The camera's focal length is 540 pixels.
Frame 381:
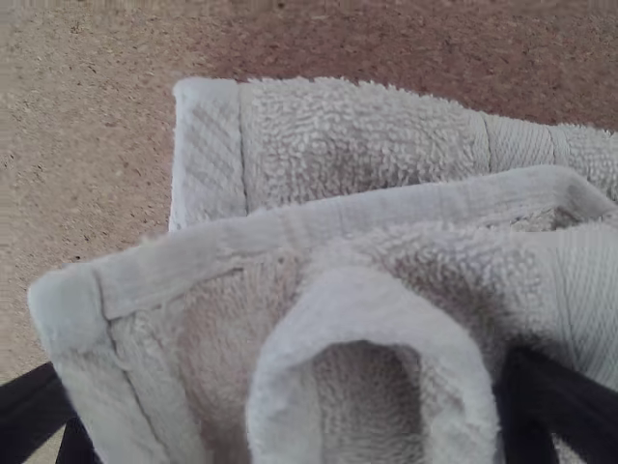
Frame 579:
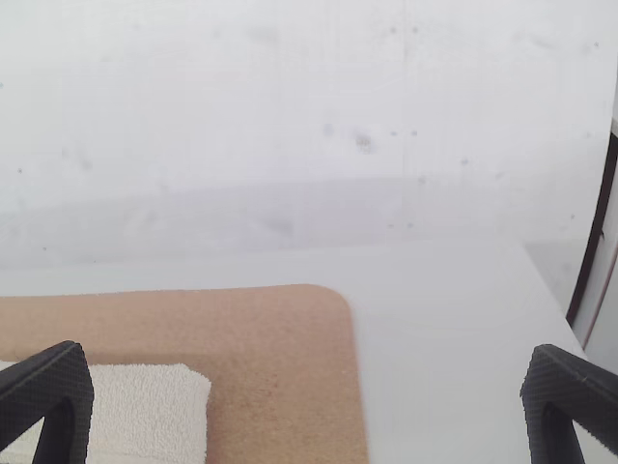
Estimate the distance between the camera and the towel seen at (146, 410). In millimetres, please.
307
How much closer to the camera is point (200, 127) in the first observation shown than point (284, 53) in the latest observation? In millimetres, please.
523
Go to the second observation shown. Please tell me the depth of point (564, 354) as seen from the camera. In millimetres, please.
86
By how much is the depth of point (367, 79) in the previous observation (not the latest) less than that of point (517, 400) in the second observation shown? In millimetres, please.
214
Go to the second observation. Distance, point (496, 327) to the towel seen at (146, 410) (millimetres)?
270
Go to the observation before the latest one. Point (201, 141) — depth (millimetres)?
102
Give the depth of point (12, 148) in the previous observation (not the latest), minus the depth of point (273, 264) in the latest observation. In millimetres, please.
-365
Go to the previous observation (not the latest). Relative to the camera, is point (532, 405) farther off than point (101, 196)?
no
